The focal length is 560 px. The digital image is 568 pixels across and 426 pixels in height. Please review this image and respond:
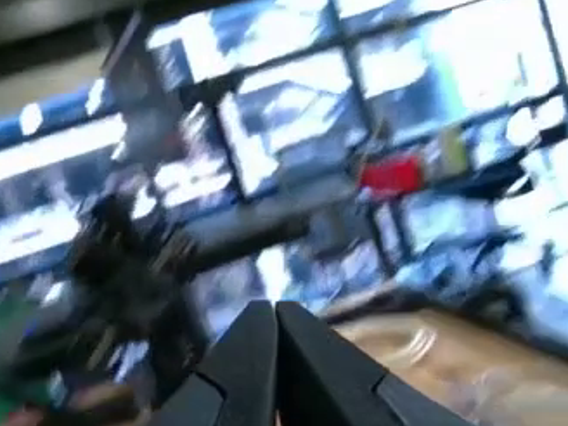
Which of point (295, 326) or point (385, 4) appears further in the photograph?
point (385, 4)

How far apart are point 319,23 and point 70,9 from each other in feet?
4.85

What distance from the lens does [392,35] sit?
140.81 inches

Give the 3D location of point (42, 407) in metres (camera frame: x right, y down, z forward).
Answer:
(-0.323, 0.261, 0.712)

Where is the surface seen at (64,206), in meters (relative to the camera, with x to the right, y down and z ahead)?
(-1.332, -0.037, 3.291)

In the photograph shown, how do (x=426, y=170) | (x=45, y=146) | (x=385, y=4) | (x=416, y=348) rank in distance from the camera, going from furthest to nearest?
(x=385, y=4) → (x=45, y=146) → (x=426, y=170) → (x=416, y=348)

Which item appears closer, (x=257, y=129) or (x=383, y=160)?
(x=383, y=160)

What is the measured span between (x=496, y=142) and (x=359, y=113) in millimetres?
931

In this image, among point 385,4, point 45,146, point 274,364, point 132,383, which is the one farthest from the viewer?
point 385,4

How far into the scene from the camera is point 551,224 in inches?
157.64

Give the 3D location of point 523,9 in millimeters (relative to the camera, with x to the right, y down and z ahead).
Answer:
(1495, -1277, 3707)

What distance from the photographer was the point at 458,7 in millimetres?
3637

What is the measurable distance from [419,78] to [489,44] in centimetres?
49.4

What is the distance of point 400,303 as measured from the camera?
847 millimetres

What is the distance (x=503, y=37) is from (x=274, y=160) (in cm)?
164.9

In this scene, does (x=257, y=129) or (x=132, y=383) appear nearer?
(x=132, y=383)

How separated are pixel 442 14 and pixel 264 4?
112.2 centimetres

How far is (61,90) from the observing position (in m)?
3.20

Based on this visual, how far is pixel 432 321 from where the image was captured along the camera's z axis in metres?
0.78

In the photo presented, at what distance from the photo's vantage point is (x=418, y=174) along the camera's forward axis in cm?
260.4

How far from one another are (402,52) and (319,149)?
79.1 cm

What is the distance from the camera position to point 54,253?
330.5cm

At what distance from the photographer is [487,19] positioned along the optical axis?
12.071 feet
